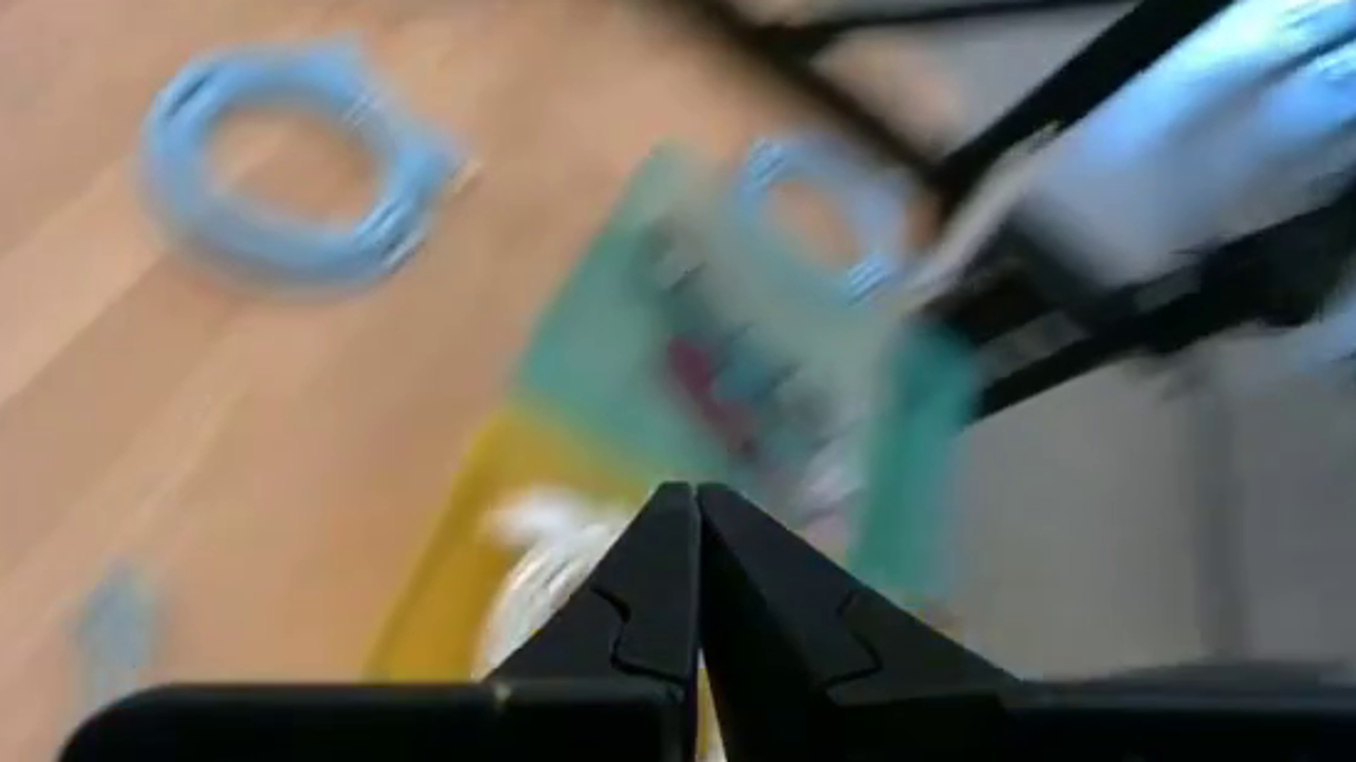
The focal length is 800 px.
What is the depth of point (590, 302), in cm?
49.2
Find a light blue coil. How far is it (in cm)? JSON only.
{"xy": [316, 80], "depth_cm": 46.9}
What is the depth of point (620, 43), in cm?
61.6
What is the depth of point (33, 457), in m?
0.324
